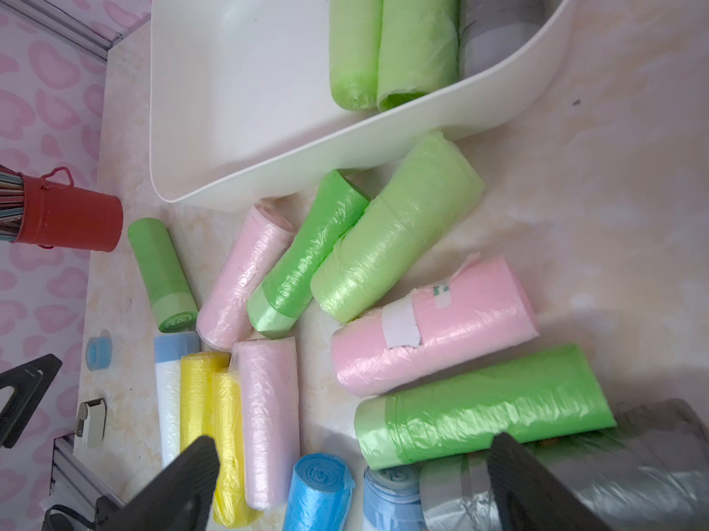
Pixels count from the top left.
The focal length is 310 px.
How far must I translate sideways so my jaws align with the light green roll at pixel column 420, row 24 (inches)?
right 1.8 in

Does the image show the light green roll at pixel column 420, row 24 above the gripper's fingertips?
yes

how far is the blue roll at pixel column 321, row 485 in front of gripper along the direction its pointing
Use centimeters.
approximately 8.7 cm

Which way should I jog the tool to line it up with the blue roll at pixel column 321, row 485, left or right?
left

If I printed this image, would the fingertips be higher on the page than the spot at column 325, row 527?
yes

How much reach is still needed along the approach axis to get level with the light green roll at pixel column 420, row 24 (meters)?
approximately 0.181 m

